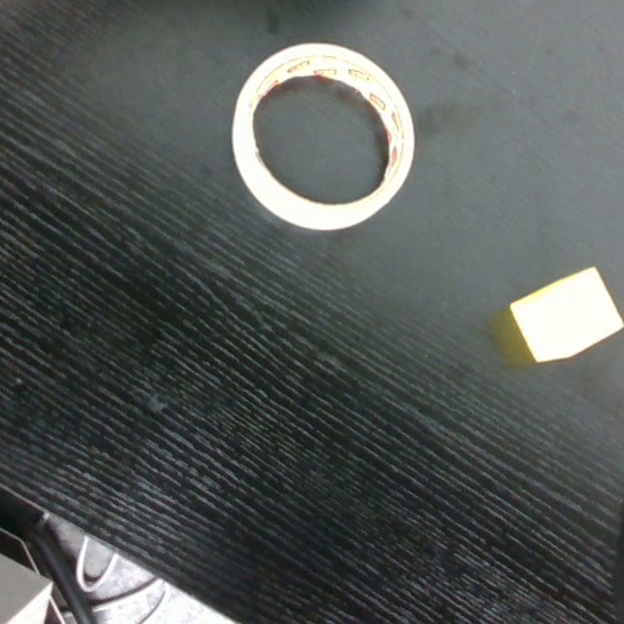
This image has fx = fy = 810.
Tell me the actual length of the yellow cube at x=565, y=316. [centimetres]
6.6 centimetres
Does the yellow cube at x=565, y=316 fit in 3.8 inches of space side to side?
yes
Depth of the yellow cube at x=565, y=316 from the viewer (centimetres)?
42.0 centimetres
